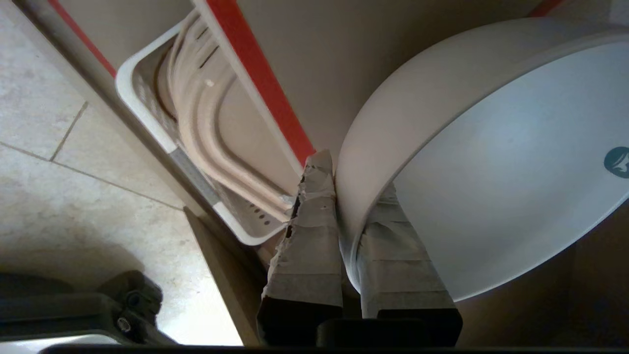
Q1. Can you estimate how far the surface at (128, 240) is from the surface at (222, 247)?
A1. Taking depth into account, the surface at (222, 247) and the surface at (128, 240) are 0.213 m apart.

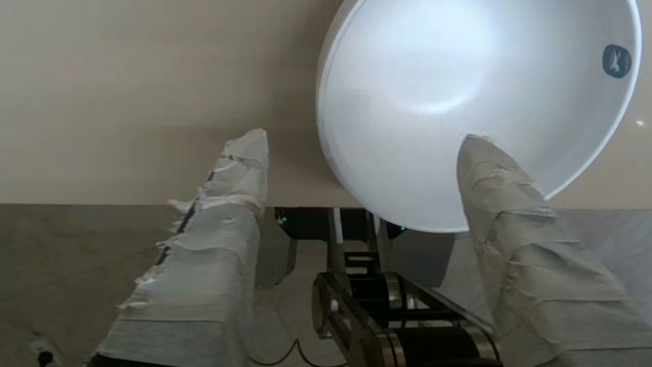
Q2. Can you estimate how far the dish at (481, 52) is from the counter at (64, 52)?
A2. Taking depth into account, the counter at (64, 52) and the dish at (481, 52) are 0.174 m apart.

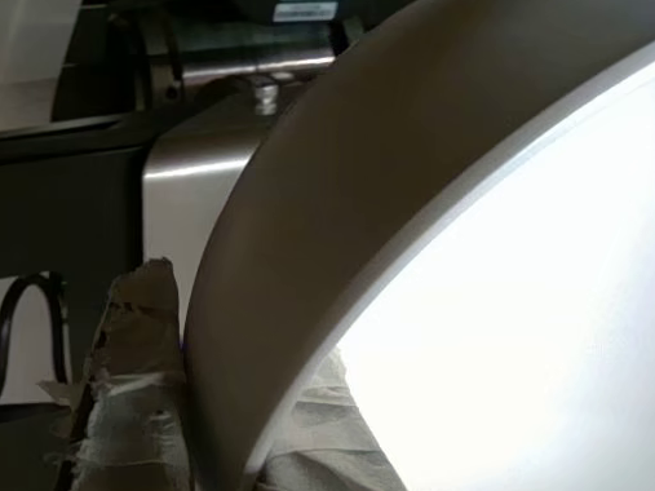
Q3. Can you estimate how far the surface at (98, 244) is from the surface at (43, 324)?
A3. Taking depth into account, the surface at (43, 324) and the surface at (98, 244) are 0.038 m apart.

